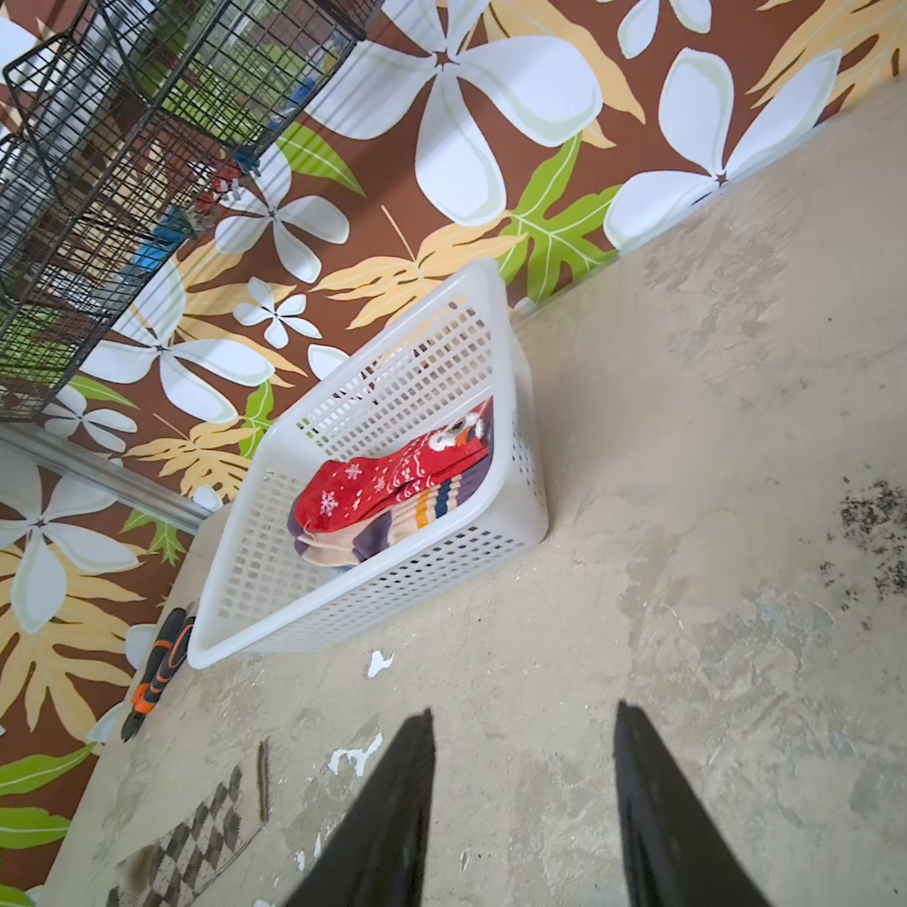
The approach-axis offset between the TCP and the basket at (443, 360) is 17.2 in.
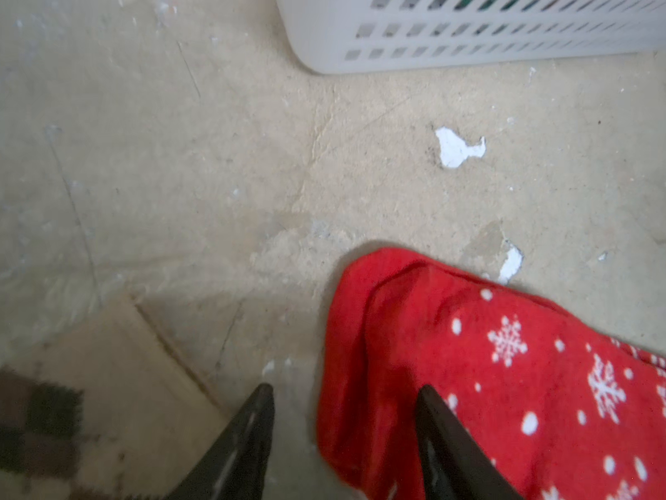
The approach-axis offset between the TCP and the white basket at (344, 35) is 2.4 in.
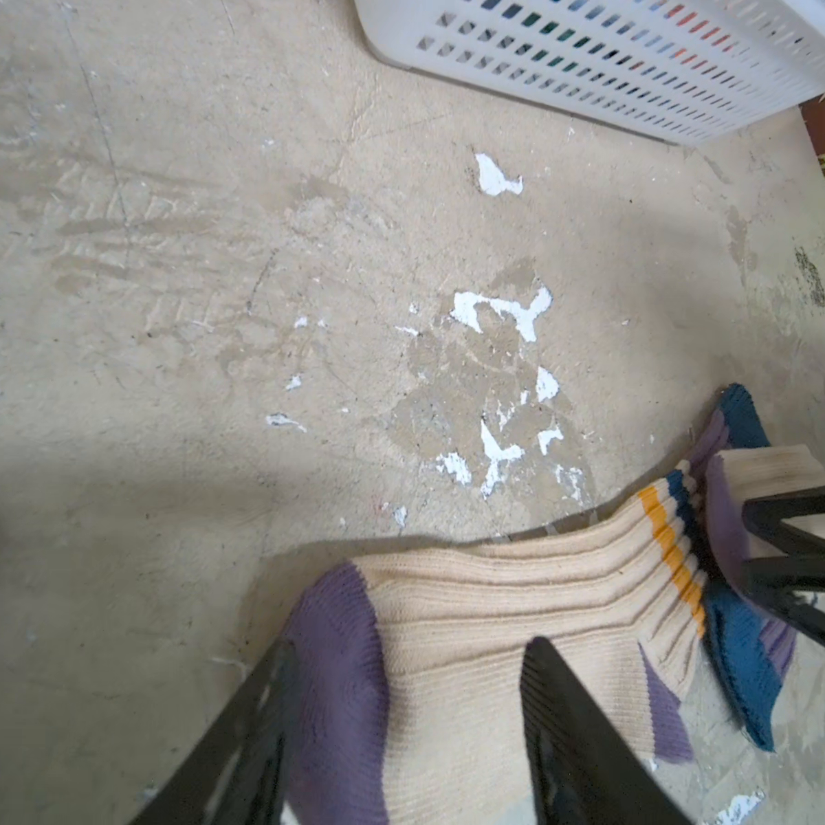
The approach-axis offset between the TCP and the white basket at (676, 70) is 8.2 in.
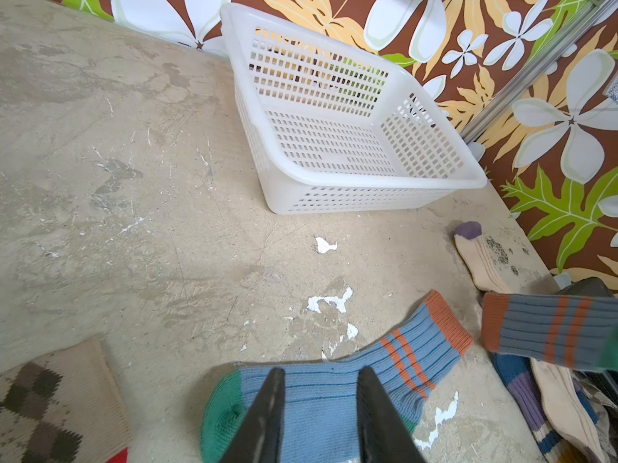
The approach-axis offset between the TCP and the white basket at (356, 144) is 17.1 in.
